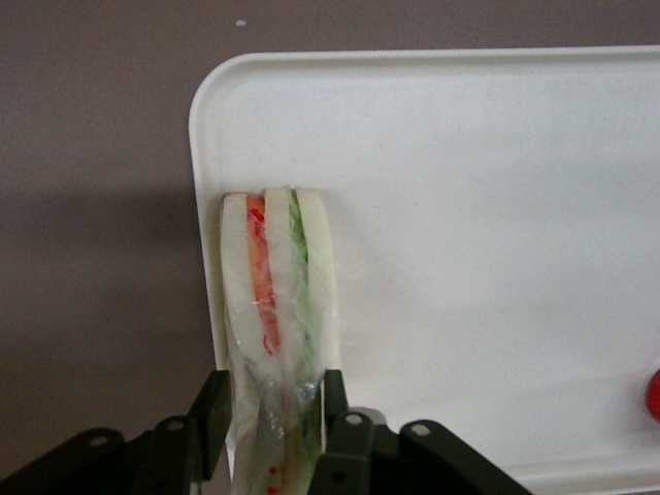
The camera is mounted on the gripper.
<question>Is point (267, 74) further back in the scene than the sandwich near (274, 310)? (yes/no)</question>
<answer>Yes.</answer>
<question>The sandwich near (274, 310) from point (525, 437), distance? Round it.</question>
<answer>20cm.</answer>
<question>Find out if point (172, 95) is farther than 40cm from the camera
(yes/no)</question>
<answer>No.</answer>
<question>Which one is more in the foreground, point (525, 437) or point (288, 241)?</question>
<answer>Point (288, 241).</answer>
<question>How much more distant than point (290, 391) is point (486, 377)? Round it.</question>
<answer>9cm.</answer>
